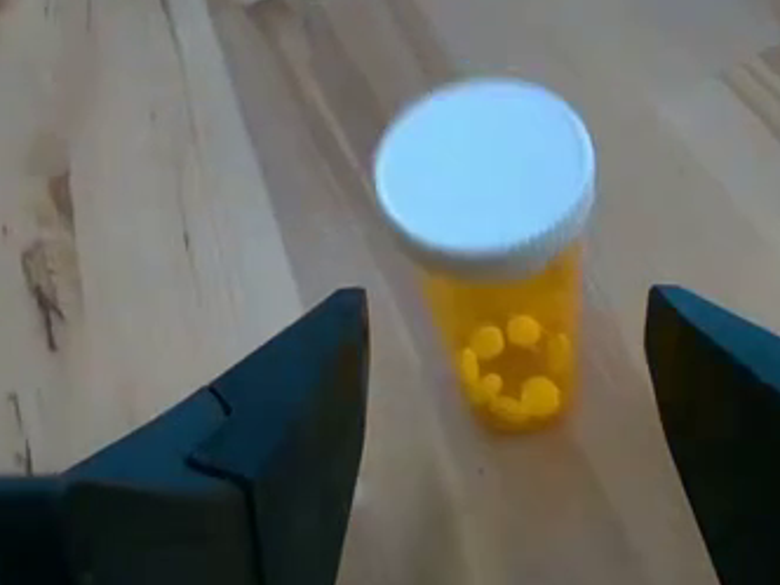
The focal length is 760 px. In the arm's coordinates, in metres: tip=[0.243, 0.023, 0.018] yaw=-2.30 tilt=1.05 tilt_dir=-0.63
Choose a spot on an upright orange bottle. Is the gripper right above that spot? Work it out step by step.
Upright orange bottle: pixel (494, 243)
Spot straight below the gripper: (521, 317)
Offset right in the image: about 0.000 m
Offset up in the image: about -0.007 m (measured in the arm's xy plane; from this camera angle, the point appears above the landing spot)
Image right, in the arm's axes = (cos(yaw), sin(yaw)) = (cos(-2.30), sin(-2.30)) = (-0.666, -0.746)
Image up, in the arm's axes = (-sin(yaw), cos(yaw)) = (0.746, -0.666)
Move = offset right * image right + offset up * image up = 0.000 * (-0.666, -0.746) + (-0.007) * (0.746, -0.666) = (-0.005, 0.005) m
Target = tip + move = (0.243, 0.023) + (-0.005, 0.005) = (0.238, 0.028) m
Distance to move = sqrt((-0.005)^2 + 0.005^2) = 0.007 m
Lined up (within 0.02 m)? 0.007 < 0.02, so yes
